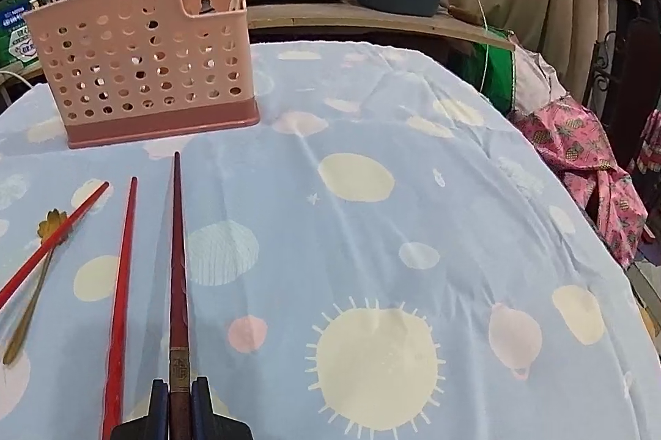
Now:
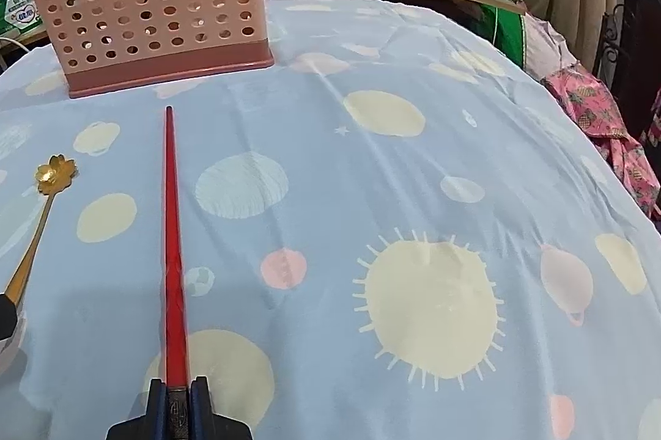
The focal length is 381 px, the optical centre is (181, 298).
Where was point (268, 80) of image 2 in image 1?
[251, 142]
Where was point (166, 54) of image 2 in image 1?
[158, 112]
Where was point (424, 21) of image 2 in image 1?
[410, 66]
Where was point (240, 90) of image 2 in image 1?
[223, 153]
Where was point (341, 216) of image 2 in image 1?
[302, 285]
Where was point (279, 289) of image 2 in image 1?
[241, 352]
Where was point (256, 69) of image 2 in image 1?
[241, 128]
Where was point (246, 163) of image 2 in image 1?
[223, 231]
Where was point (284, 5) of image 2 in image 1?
[275, 52]
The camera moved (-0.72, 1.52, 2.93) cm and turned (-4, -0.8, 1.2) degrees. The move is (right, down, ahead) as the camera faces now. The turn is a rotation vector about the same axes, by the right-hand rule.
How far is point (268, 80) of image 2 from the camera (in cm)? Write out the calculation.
Match in image 1: (251, 142)
Lens distortion: too large to triangulate
Depth ≈ 23.8 cm
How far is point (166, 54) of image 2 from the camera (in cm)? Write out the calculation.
Match in image 1: (158, 112)
Lens distortion: too large to triangulate
Depth ≈ 26.2 cm
